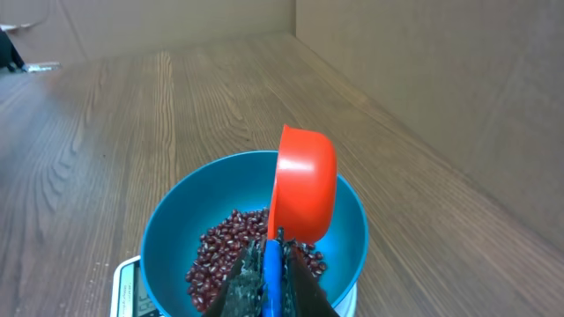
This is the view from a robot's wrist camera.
Figure out whether the surface at (477, 180) or the surface at (64, 172) is nearer the camera. Format: JSON -> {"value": "surface at (477, 180)"}
How far back from the lens is the surface at (191, 174), in millimetres? Format: JSON -> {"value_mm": 260}
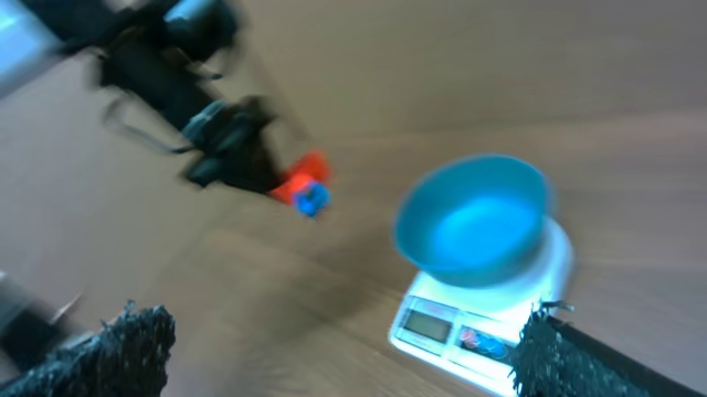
Figure out whether the surface at (212, 120) or the surface at (640, 189) is nearer the camera. Format: JSON -> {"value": "surface at (212, 120)"}
How far back from the lens is the surface at (486, 148), in millimetres? Format: JSON -> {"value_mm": 615}
